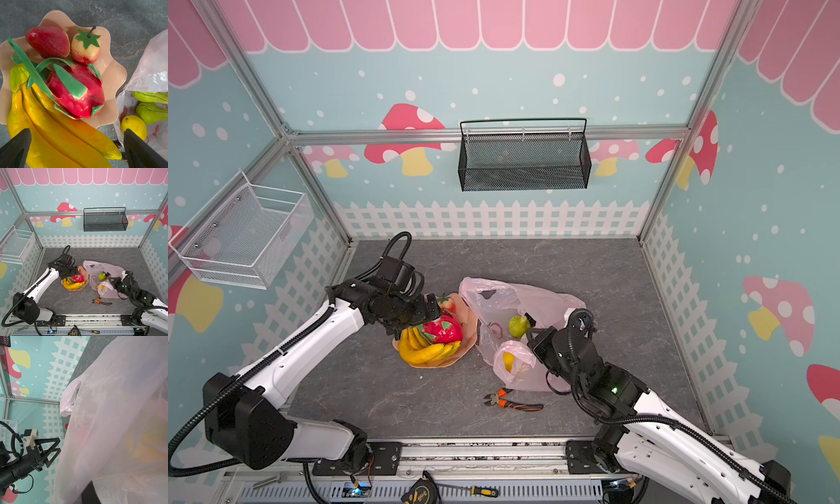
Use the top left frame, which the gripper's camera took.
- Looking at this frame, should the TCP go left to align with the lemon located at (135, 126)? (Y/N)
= N.
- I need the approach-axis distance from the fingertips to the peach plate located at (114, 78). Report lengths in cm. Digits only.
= 14.5
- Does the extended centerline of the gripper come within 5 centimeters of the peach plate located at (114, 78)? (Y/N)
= N.
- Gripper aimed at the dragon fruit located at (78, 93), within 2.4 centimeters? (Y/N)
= Y.
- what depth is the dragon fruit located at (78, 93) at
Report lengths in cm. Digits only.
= 13.8
